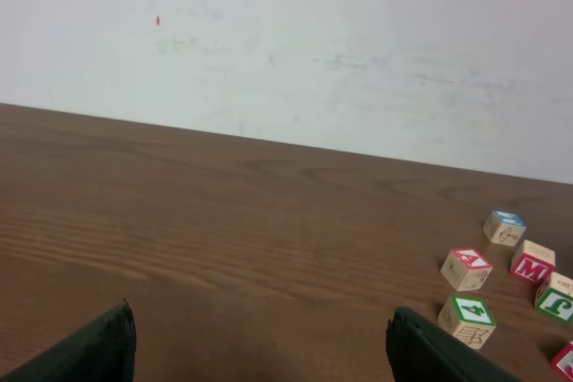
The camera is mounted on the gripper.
Zoomed in at the bottom of this image and scrolling up, which of the blue-faced cube @ (505, 226) or the green-faced cube @ (561, 294) comes into view first? -> The green-faced cube
If this photo were rotated 90 degrees clockwise, would the green-faced cube @ (561, 294) end up nearer the top or bottom? -> Bottom
